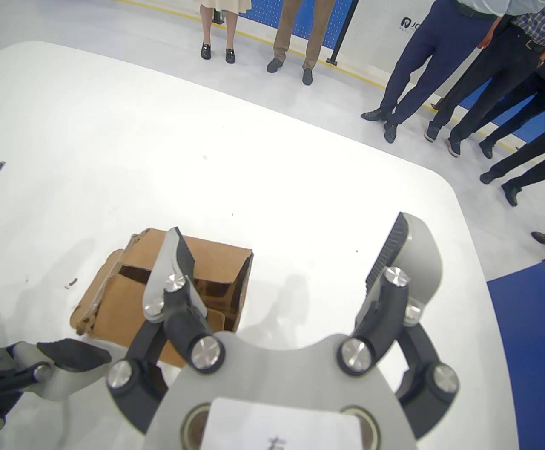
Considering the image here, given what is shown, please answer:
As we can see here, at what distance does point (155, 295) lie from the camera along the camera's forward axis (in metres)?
0.080

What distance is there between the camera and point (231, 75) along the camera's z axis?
1.696 m

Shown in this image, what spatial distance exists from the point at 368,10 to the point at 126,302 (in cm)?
290.1

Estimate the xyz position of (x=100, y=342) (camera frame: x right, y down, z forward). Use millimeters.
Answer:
(-149, 107, 158)

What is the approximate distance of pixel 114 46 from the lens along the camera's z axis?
5.134 feet

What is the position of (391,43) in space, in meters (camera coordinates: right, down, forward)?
(1.163, -1.757, 2.014)

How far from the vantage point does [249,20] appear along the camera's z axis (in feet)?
7.367

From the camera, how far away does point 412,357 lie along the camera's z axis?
72 mm

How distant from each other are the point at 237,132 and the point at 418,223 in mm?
326

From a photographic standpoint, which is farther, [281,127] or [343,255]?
[281,127]

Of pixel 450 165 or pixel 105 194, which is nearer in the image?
pixel 105 194

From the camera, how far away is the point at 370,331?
65 millimetres

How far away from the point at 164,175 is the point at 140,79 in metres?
0.248

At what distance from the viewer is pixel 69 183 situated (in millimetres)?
226

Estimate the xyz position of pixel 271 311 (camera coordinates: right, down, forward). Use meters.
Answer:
(-0.007, 0.099, 0.209)

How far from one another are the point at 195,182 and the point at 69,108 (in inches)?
9.62

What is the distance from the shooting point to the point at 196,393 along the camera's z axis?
0.164 ft

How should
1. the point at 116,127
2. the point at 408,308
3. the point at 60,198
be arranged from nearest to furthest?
the point at 408,308, the point at 60,198, the point at 116,127

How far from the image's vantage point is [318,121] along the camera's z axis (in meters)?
1.594

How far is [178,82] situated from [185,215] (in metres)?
0.311

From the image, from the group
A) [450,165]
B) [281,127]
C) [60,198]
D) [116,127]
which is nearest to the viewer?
[60,198]

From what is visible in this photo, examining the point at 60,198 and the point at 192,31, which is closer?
the point at 60,198

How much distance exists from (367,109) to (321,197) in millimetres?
1995
